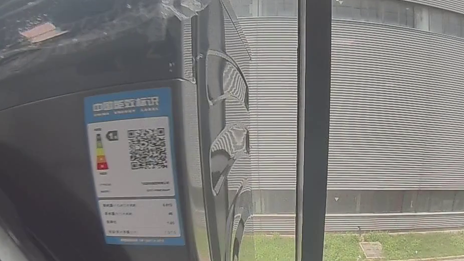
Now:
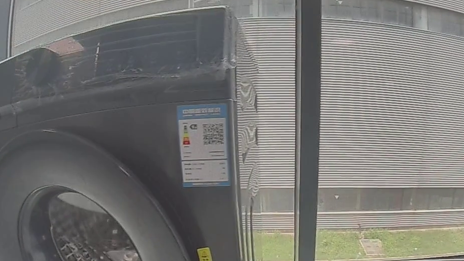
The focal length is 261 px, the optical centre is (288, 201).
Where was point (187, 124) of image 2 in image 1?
[102, 132]
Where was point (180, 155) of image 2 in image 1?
[96, 189]
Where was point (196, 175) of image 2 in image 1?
[124, 224]
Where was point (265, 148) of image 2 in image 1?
[264, 149]
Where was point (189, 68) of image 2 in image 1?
[102, 22]
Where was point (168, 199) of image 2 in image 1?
[89, 259]
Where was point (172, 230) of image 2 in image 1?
out of view
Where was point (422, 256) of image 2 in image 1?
out of view
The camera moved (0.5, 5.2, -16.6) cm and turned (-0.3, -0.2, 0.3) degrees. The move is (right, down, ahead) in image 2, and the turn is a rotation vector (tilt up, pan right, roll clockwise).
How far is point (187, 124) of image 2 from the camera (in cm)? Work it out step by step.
Match in image 1: (102, 132)
Lens distortion: too large to triangulate
Estimated depth ≈ 31.7 cm
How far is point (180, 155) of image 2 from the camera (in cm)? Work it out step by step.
Match in image 1: (96, 189)
Lens distortion: too large to triangulate
Estimated depth ≈ 32.9 cm
